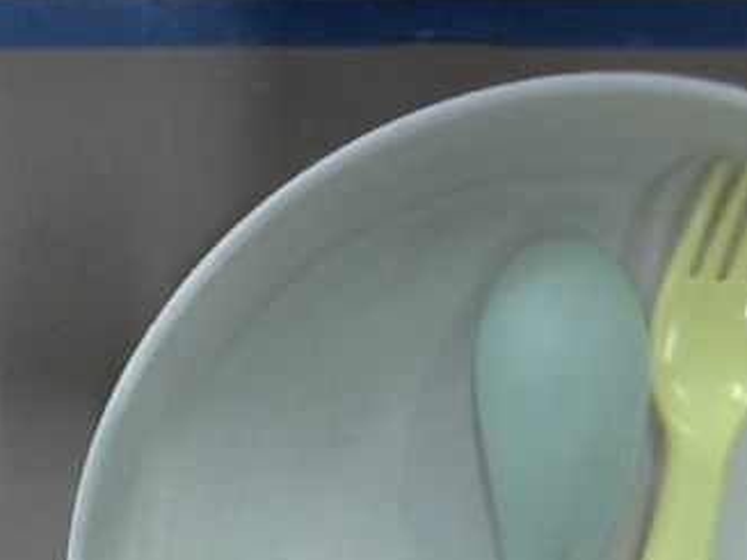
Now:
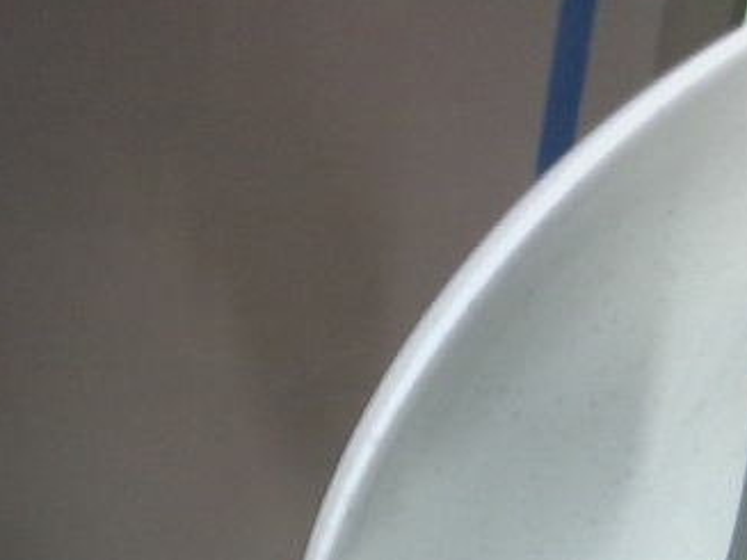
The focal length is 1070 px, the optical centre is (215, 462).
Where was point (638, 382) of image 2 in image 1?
out of view
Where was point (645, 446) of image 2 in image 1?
out of view
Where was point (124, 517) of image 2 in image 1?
out of view
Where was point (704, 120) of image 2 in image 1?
out of view
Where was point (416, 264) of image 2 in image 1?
out of view
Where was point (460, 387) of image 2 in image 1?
out of view
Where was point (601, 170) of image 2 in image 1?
out of view
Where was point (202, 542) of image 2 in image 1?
out of view
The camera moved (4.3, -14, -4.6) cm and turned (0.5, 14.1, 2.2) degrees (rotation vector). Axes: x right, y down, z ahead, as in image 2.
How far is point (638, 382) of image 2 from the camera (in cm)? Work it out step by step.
Match in image 1: out of view, so can't triangulate
Depth ≈ 16.2 cm
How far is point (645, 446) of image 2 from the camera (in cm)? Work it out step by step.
Match in image 1: out of view, so can't triangulate
Depth ≈ 16.9 cm
